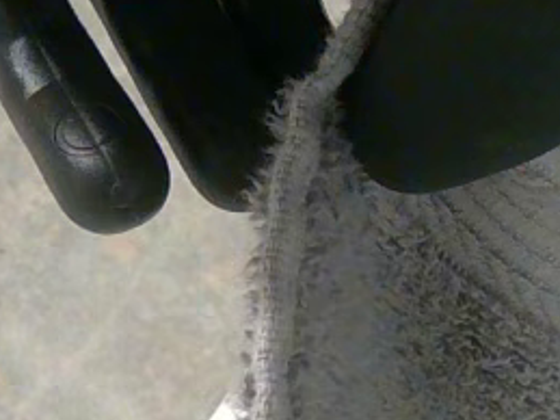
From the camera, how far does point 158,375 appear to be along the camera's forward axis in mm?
714

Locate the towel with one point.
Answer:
[465, 410]

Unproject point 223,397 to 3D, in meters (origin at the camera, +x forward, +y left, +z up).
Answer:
(0.728, 0.047, -0.160)

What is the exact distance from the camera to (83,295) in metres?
0.694

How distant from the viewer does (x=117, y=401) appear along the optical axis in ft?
2.332

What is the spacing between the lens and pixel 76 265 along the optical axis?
68.9 centimetres

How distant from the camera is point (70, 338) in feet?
2.283

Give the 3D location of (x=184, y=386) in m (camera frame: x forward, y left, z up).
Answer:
(0.720, 0.079, -0.149)

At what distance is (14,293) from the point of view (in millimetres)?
683

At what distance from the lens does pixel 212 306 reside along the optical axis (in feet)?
2.347

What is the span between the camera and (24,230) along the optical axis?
678 millimetres
